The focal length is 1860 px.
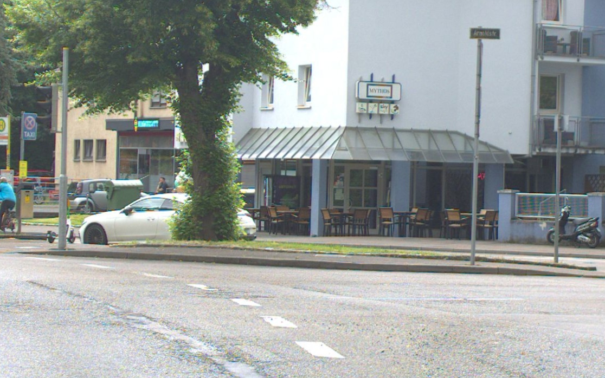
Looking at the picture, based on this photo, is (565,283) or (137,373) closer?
(137,373)

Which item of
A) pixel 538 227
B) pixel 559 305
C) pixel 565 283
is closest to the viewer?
pixel 559 305

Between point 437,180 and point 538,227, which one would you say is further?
point 437,180

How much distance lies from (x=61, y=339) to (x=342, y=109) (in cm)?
4135

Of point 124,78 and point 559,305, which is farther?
point 124,78

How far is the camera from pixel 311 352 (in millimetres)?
15904

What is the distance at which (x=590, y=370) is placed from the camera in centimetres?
1539

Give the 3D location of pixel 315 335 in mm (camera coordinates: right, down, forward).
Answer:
(120, 1385, 17656)

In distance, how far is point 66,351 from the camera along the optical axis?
15.6m

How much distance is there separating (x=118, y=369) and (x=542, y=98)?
148ft

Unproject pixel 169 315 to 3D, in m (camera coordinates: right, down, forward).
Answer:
(-1.39, 1.32, 19.44)

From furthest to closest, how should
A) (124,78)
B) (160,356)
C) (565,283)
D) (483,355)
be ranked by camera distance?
(124,78) → (565,283) → (483,355) → (160,356)

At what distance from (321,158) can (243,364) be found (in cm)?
4868

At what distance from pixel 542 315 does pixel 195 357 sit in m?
7.59

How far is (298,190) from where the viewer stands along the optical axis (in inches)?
2489

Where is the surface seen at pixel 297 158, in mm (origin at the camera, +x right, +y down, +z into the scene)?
(-183, -1082, 67069)

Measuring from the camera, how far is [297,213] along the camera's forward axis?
59.7 m

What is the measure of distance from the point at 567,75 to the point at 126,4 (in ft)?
82.9

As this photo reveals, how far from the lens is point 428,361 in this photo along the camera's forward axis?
15.4 metres

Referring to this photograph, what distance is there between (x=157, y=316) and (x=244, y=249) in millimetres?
16549

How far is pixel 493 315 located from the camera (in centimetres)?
2165

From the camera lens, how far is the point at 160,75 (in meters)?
38.3

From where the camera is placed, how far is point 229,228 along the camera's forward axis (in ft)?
127
